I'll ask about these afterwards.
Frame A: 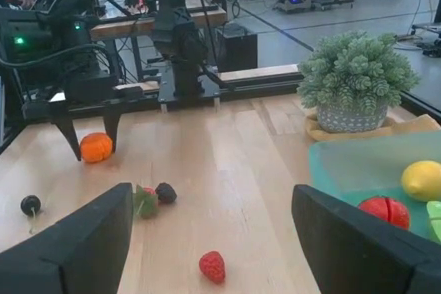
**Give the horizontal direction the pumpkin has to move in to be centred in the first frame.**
Right

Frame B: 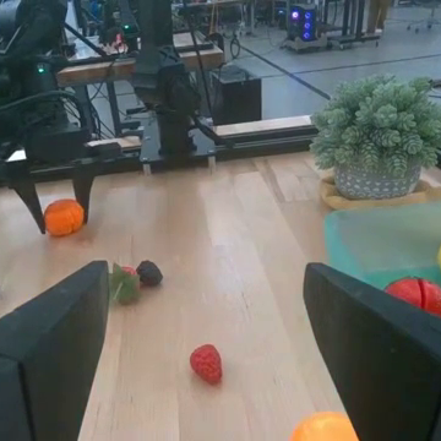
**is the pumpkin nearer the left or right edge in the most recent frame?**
Left

